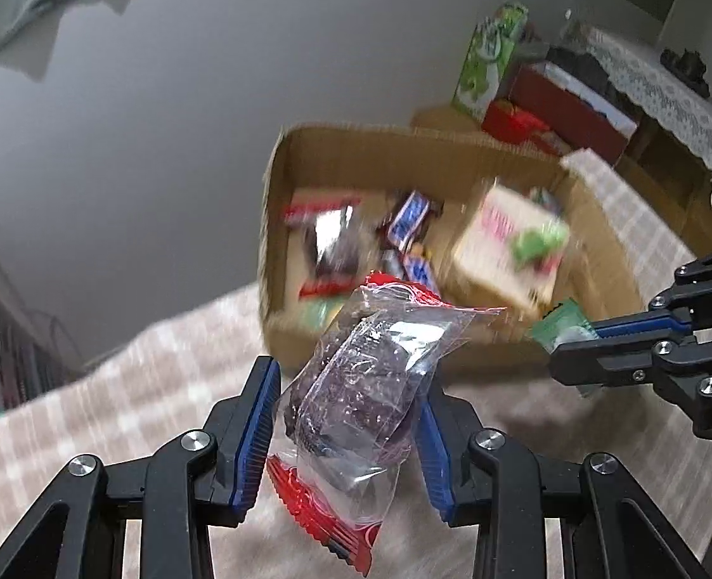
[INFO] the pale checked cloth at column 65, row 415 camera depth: 182 mm
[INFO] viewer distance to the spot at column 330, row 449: 107 mm
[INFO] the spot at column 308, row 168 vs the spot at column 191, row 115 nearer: the spot at column 308, row 168
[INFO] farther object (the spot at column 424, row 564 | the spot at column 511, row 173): the spot at column 511, row 173
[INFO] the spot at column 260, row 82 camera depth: 560 mm
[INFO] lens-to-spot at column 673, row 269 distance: 350 mm
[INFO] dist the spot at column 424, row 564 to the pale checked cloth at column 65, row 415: 229 mm
